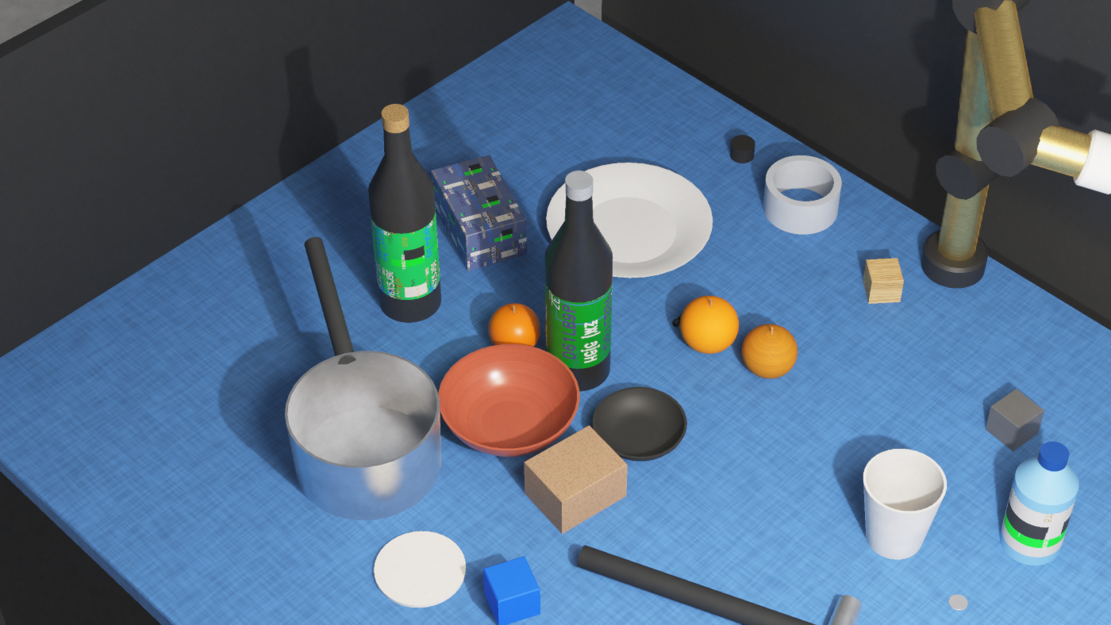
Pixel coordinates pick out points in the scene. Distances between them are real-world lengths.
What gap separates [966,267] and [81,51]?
1.072m

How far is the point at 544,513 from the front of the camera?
7.293 feet

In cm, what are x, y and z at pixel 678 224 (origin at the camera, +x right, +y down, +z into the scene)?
(15.5, -11.1, 253.7)

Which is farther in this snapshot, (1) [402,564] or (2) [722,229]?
(2) [722,229]

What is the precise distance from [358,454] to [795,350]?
519mm

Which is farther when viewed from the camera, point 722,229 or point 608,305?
point 722,229

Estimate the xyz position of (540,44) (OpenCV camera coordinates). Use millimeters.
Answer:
(-20, -374, 2795)

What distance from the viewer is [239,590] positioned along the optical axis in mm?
2158

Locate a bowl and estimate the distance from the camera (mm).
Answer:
(640, 423), 2313 mm

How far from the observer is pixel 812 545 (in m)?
2.196

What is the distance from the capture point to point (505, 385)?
2.345 metres

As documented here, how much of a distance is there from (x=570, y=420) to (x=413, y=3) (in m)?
0.663

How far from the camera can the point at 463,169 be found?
2.527m

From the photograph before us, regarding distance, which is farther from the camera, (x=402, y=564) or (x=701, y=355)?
(x=701, y=355)

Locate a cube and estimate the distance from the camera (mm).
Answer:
[512,591], 2099 mm

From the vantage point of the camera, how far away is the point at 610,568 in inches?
84.62

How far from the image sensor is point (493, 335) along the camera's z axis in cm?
236.5

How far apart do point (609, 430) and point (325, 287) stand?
36.6cm

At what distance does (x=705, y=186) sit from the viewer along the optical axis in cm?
259.3
